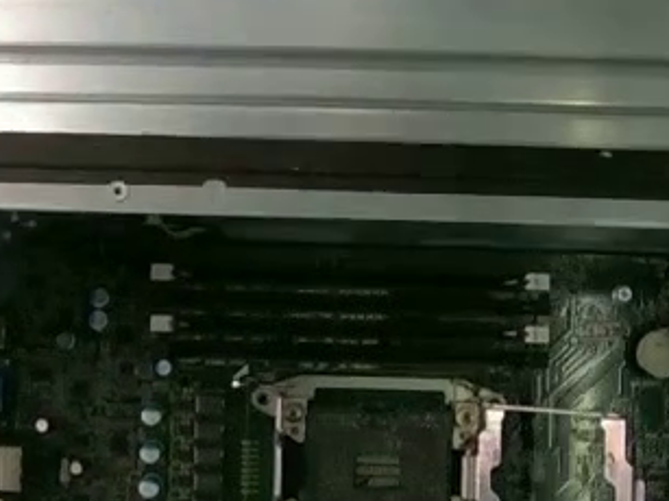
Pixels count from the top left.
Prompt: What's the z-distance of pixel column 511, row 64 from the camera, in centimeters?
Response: 39 cm

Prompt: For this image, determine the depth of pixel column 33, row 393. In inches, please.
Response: 13 in

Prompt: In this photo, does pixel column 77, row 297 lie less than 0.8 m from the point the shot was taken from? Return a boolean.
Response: True

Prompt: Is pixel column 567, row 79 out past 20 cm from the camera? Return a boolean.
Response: True

